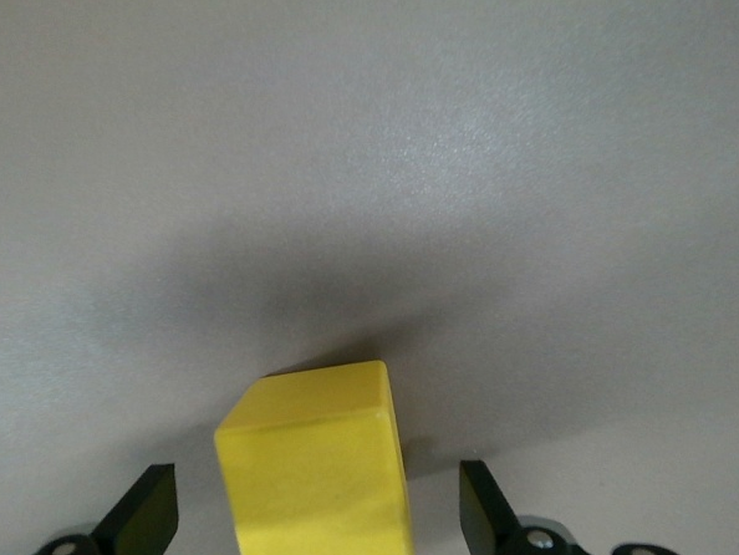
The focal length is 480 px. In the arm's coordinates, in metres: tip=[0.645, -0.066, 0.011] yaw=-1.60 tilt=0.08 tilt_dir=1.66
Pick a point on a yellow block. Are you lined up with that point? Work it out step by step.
Yellow block: pixel (306, 443)
Spot straight below the gripper: (318, 470)
Gap right in the picture ≈ 0.000 m
Gap up in the picture ≈ 0.021 m
Picture right, in the arm's axes = (cos(yaw), sin(yaw)) = (cos(-1.60), sin(-1.60)) = (-0.029, -1.000)
Picture up, in the arm's axes = (-sin(yaw), cos(yaw)) = (1.000, -0.029)
Move = gap right × picture right + gap up × picture up = 0.000 × (-0.029, -1.000) + 0.021 × (1.000, -0.029) = (0.021, -0.001) m
Goal = tip + move = (0.645, -0.066) + (0.021, -0.001) = (0.666, -0.067) m
Distance to move = √(0.021² + (-0.001)²) = 0.021 m
Lined up (within 0.02 m)? 0.021 ≥ 0.02, so no
